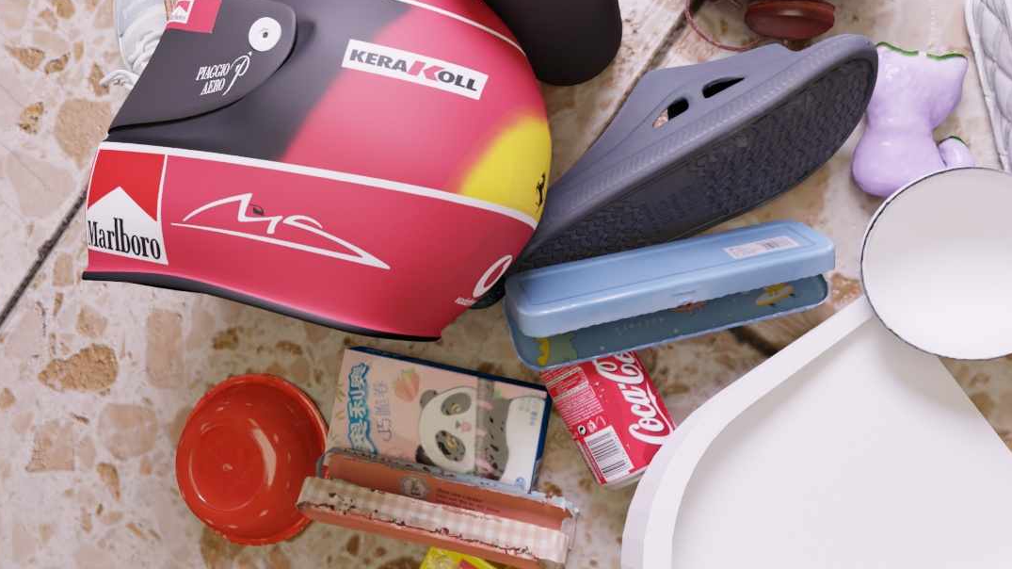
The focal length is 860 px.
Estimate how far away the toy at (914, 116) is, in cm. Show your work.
Edges: (884, 42), (884, 197)
True span across the view ≈ 10.1 cm
Span in pixels = 197 - 42 = 155 px
Distance = focal length * true span / span in pixels = 860 * 10.1 / 155 = 56.0 cm
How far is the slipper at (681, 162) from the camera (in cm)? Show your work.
Edges: (510, 273), (869, 40)
True span across the view ≈ 28.4 cm
Span in pixels = sqrt((869 - 510)^2 + (273 - 40)^2) = 428 px
Distance = focal length * true span / span in pixels = 860 * 28.4 / 428 = 57.1 cm
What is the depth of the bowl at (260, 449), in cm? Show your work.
Edges: (253, 373), (253, 546)
True span across the view ≈ 12.9 cm
Span in pixels = 546 - 373 = 173 px
Distance = focal length * true span / span in pixels = 860 * 12.9 / 173 = 64.1 cm
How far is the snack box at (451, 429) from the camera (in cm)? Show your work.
Edges: (335, 396), (544, 442)
True span across the view ≈ 15.3 cm
Span in pixels = sqrt((544 - 335)^2 + (442 - 396)^2) = 214 px
Distance = focal length * true span / span in pixels = 860 * 15.3 / 214 = 61.5 cm
